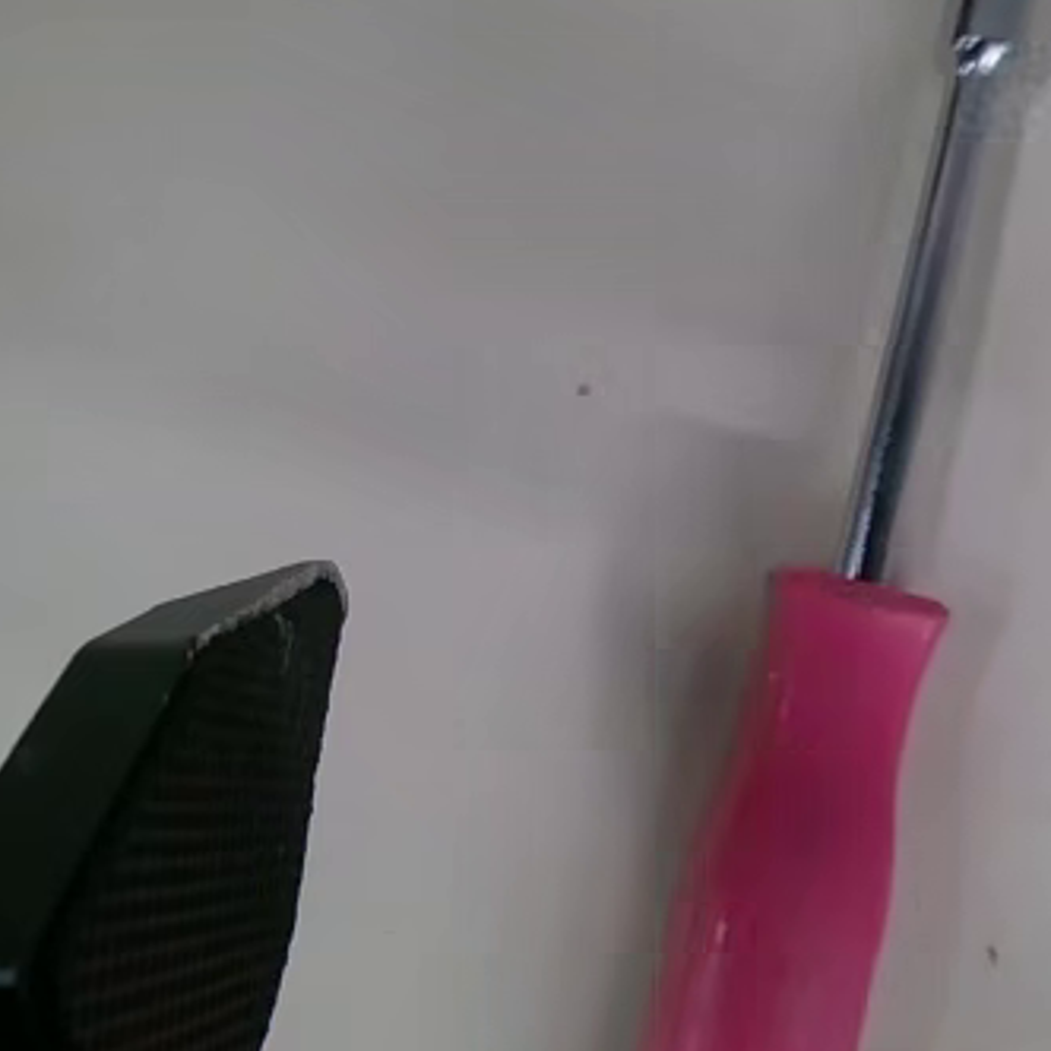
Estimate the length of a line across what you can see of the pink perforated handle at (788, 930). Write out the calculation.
Real size ≈ 2.0 cm
Edges: (677, 905), (878, 951)
Size in pixels = √((878 − 677)² + (951 − 905)²) = 206 px
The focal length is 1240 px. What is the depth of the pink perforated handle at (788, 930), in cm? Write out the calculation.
Depth = focal length × real size ÷ size in pixels = 1240 × 2.0 ÷ 206 = 12.0 cm
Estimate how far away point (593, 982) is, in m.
0.126
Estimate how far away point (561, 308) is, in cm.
12.7
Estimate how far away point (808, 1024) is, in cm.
11.5
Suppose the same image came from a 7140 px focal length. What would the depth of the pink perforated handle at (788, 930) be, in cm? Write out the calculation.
Depth = focal length × real size ÷ size in pixels = 7140 × 2.0 ÷ 206 = 69.3 cm
